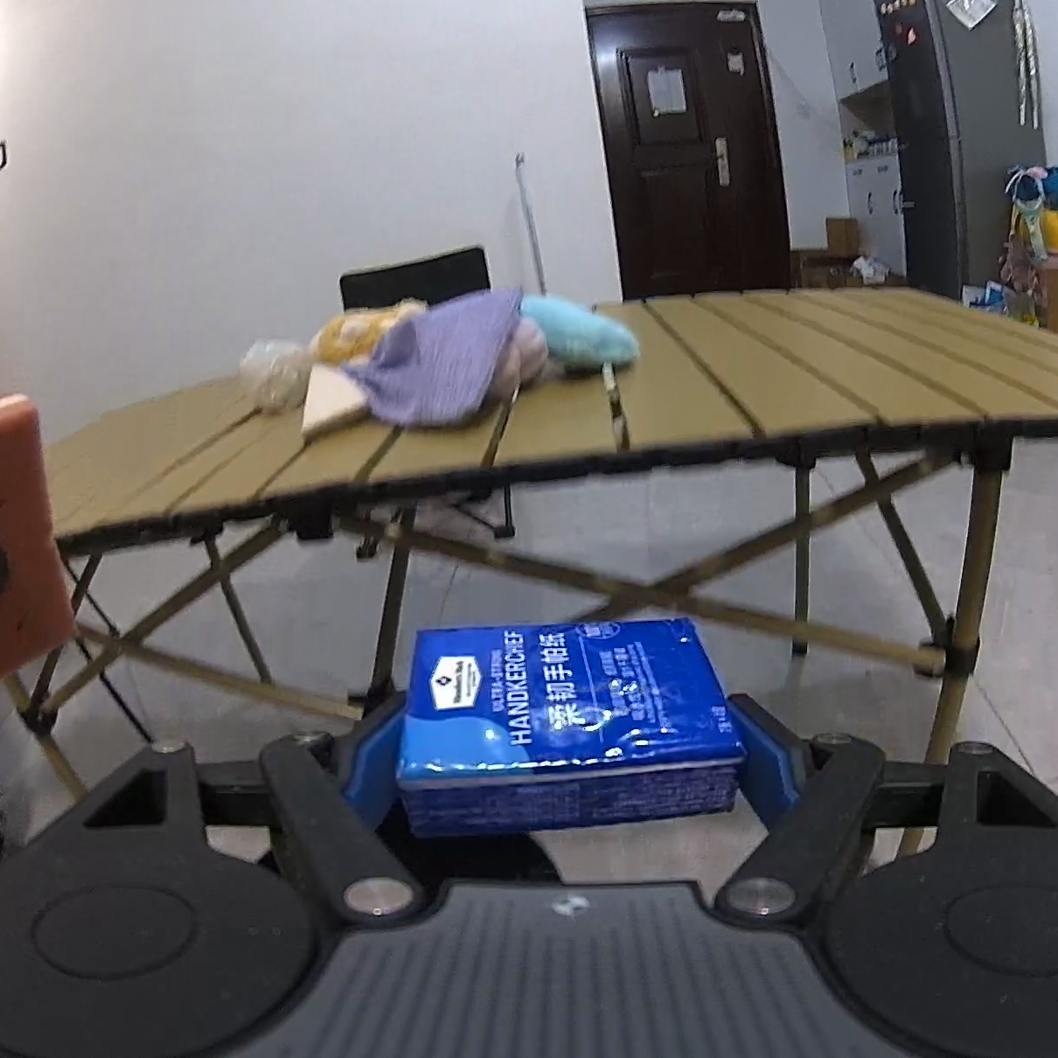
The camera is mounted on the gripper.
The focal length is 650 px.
Question: If you measured the flat blue plastic-wrapped tissue pack with a tape, what would you get along its longest side?
Answer: 2.5 in

Question: Judging from the image, how far is the slatted tan folding table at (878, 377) from the flat blue plastic-wrapped tissue pack at (572, 731)?
Answer: 12.1 in

Question: Compare the depth of the flat blue plastic-wrapped tissue pack and the purple knitted cloth. Which is farther?
Answer: the purple knitted cloth

